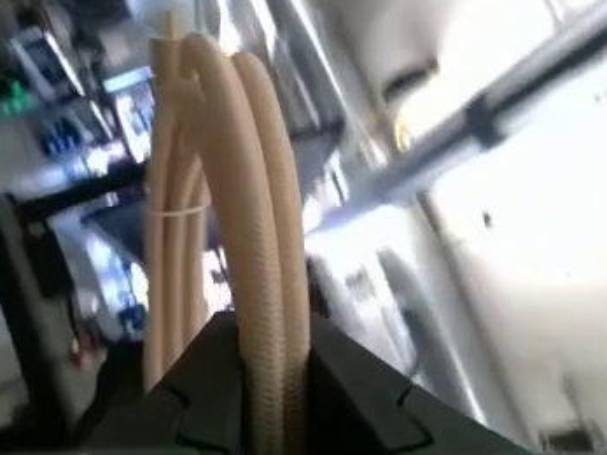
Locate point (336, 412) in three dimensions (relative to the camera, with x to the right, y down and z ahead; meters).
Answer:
(0.004, 0.025, 0.079)

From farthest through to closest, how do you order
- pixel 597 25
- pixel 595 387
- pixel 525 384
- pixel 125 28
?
pixel 125 28 > pixel 525 384 > pixel 595 387 > pixel 597 25

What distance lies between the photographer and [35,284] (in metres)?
0.836

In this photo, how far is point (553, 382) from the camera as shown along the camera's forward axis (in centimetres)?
387.5

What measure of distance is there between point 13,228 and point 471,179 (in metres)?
3.419

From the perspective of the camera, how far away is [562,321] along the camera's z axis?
3584mm

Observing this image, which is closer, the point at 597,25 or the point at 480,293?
the point at 597,25

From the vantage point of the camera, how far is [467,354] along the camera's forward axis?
14.213ft

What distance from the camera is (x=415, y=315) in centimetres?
457.6

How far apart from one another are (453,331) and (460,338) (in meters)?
0.071

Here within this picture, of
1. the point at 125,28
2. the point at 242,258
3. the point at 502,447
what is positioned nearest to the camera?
the point at 502,447

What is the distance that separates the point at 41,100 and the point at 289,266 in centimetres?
529.5

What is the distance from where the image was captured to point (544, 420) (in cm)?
414.1

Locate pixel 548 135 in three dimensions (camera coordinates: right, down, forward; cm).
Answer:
(122.2, -46.7, 311.1)

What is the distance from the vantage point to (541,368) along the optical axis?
3.937 m

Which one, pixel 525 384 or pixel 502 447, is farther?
pixel 525 384

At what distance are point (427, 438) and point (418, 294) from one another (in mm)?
4510

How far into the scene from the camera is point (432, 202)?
4.430 metres

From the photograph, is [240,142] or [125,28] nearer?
[240,142]

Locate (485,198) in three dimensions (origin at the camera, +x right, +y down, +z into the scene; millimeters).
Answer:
(1129, -182, 3826)

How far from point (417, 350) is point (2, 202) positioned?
4.154 m

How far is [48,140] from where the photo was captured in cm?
486.2
